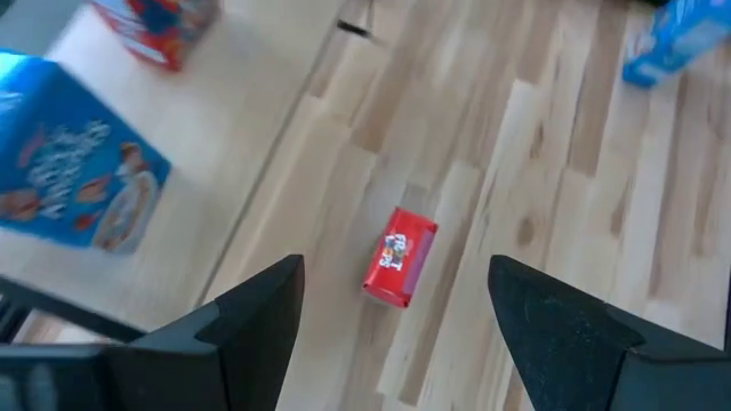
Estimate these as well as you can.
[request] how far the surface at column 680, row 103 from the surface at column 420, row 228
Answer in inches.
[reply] ~18.5 inches
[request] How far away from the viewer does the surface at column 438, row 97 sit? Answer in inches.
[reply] ~18.8 inches
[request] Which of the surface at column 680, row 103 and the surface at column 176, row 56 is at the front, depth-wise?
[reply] the surface at column 176, row 56
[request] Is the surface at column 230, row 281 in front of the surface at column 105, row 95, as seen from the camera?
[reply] no
